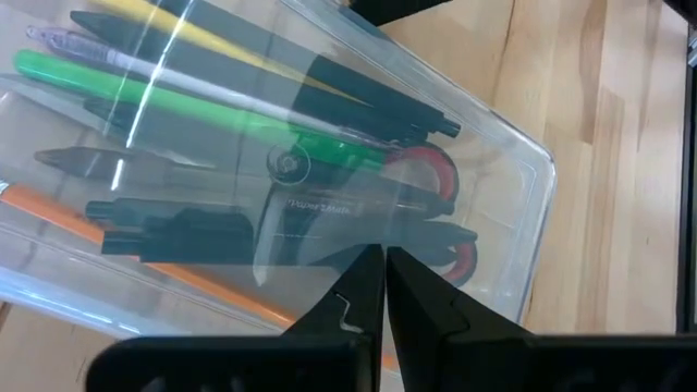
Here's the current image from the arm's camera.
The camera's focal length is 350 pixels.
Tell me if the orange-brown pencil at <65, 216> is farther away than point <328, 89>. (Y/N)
N
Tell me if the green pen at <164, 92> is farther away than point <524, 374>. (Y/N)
Y
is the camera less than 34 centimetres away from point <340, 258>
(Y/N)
Y
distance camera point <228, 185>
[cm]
12.6
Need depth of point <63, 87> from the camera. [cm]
11.3
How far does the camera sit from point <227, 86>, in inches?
5.1
